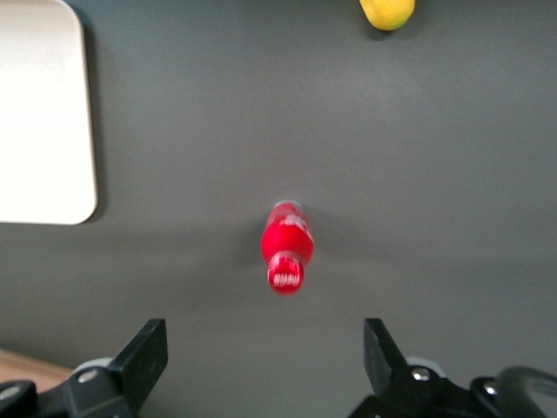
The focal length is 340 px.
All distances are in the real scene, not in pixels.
I want to know how far the point at <49, 313> is from the point at <512, 77>.
Around 0.647 m.
Guess how far the point at <49, 313> is from the lens.
Around 0.442 m.
does the point at <283, 225> sit further than 0.77 m away from the lens
No.
how far is the point at <57, 149> from the point at <445, 20> in real life
Around 0.477 m.
Give an estimate of the distance between the point at <283, 225> and the point at <258, 36>.
Around 0.224 m.
Say whether the point at <512, 77> sits closer to the lens than the point at <457, 374> does.
Yes.
Give the depth of the point at <258, 36> relative to the camera.
Around 0.378 m.
Estimate the distance between the camera and the point at <445, 20>.
Around 0.373 m.
